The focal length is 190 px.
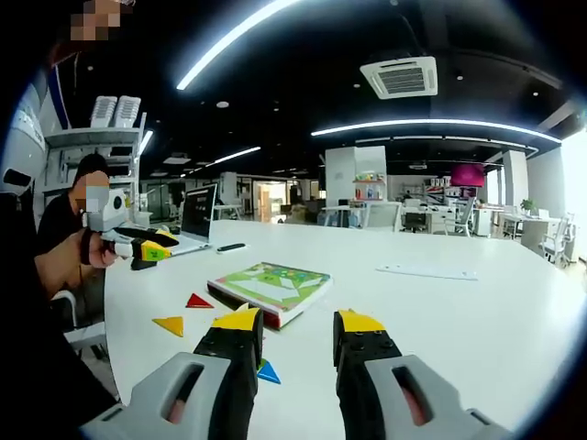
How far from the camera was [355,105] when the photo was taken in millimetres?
2937

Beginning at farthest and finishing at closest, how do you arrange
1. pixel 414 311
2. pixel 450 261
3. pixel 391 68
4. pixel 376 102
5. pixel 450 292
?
pixel 376 102 → pixel 391 68 → pixel 450 261 → pixel 450 292 → pixel 414 311

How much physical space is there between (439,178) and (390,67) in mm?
4311

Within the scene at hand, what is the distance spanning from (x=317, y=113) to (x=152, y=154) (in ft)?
15.94

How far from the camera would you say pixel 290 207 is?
17.295ft

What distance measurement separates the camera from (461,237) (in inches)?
28.62

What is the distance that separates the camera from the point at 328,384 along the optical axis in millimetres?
155

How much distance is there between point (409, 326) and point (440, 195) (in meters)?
5.73

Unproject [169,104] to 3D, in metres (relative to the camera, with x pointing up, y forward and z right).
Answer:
(2.095, 2.430, -2.282)

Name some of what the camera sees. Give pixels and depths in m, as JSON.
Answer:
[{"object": "red triangle", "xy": [198, 301], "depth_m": 0.334}, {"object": "yellow triangle", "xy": [170, 324], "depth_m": 0.244}, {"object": "blue triangle", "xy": [269, 371], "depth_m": 0.176}, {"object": "open laptop", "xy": [196, 220], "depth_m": 0.852}, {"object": "pattern sheet", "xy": [269, 286], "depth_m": 0.372}]

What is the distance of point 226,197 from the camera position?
16.939ft

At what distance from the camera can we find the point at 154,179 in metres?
4.76

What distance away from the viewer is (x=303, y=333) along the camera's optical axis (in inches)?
10.08

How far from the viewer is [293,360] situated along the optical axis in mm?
198

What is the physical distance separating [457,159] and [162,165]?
29.567ft

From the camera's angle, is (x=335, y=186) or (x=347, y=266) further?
(x=335, y=186)

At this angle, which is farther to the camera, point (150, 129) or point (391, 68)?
point (150, 129)

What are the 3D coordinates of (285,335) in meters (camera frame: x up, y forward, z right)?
(-0.168, 0.250, -0.017)
